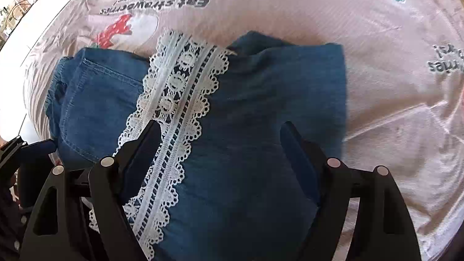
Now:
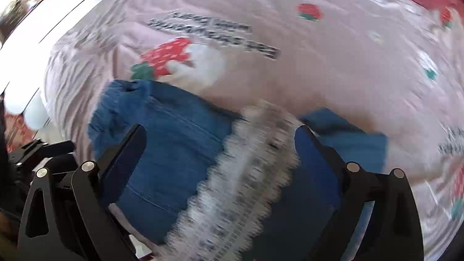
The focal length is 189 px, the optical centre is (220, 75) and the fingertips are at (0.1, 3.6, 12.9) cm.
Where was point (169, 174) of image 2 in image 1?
[99, 125]
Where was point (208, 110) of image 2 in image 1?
[131, 58]
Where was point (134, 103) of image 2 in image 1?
[73, 69]
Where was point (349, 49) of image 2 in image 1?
out of view
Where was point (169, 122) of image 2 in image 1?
[99, 77]
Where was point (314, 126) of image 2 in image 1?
[240, 49]
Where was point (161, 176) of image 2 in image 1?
[92, 128]
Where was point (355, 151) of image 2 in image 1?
[294, 62]
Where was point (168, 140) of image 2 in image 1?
[99, 94]
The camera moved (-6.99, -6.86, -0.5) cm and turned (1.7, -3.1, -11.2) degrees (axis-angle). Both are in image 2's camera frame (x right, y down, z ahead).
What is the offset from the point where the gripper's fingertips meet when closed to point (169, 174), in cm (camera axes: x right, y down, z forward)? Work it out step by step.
In image 1: (99, 125)
Lens distortion: too large to triangulate
Depth by eye ≈ 16.7 cm
Right of the camera ≈ -5.2 cm
Down from the camera ≈ 10.0 cm
Offset = (right, down, depth) − fingertips = (-5.2, 10.0, 16.7) − (0.1, 3.6, 12.9) = (-5.3, 6.4, 3.8) cm
Between the fingers? no
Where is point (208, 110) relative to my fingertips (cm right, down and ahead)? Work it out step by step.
In image 1: (131, 58)
Lens distortion: small
Without the rotation = (131, 58) rotated by (-1.7, 3.1, 11.2) degrees = (148, 48)
Parallax in y = 48 − 110 = -62 px
Pixels from centre = 48 − 75 = -27 px
Depth = (focal length × move down − pixels from centre × move ahead) ÷ parallax = (189 × (-6.86) − (-27) × (-0.5)) ÷ (-62) = (-1296.54 − 13.5) ÷ (-62) = -1310.04 ÷ (-62) = 21.1 cm
Right of the camera = (x − centre x) × depth ÷ focal length = (208 − 220) × 21.1 ÷ 189 = -1.3 cm
Down from the camera = (y − centre y) × depth ÷ focal length = (110 − 75) × 21.1 ÷ 189 = 3.9 cm
Offset = (right, down, depth) − fingertips = (-1.3, 3.9, 21.1) − (0.1, 3.6, 12.9) = (-1.4, 0.3, 8.2) cm
Between the fingers? no
